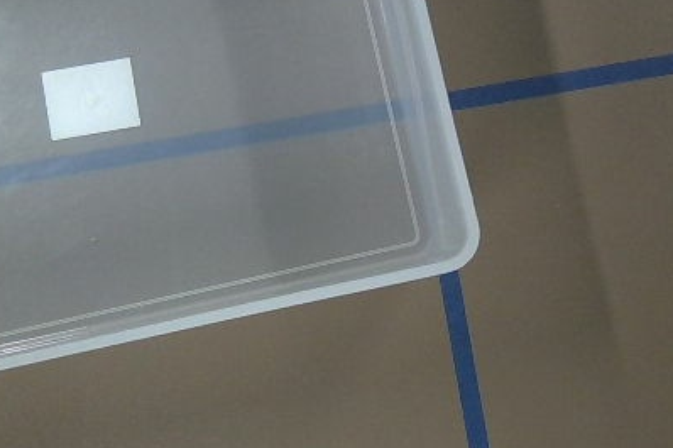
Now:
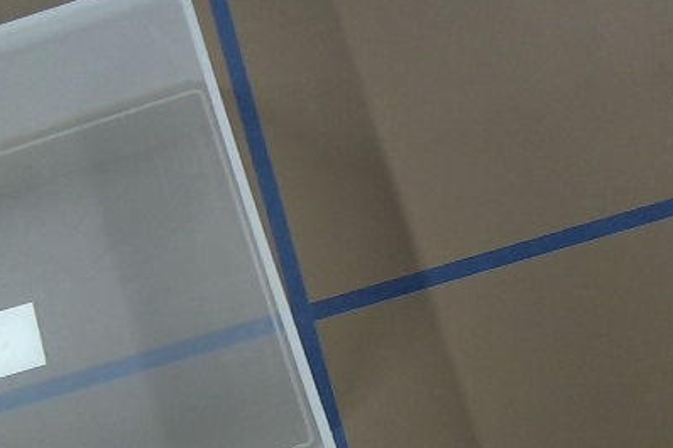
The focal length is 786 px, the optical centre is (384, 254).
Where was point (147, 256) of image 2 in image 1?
[259, 22]
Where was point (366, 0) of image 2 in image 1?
out of view
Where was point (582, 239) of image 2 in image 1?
out of view
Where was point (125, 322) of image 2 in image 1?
[229, 91]
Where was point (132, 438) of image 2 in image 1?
[226, 216]
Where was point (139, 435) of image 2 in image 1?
[234, 213]
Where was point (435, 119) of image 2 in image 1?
out of view
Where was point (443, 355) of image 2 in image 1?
[569, 167]
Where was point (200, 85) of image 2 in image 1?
out of view
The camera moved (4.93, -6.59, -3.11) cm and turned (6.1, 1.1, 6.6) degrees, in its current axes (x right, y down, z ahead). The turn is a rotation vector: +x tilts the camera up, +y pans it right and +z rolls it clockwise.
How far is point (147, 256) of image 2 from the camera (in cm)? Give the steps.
In image 1: (259, 22)
Lens distortion: small
Corrected for the turn = (259, 22) rotated by (-6.1, -1.1, -6.6) degrees = (226, 126)
Shift in y = 126 − 256 = -130 px
Pixels from centre = 126 − 254 = -128 px
Depth = (focal length × move down − pixels from centre × move ahead) / shift = (786 × (-6.59) − (-128) × (-3.11)) / (-130) = (-5179.74 − 398.08) / (-130) = -5577.82 / (-130) = 42.9 cm
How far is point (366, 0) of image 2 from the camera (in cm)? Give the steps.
In image 1: out of view, so can't triangulate
Depth ≈ 45.0 cm
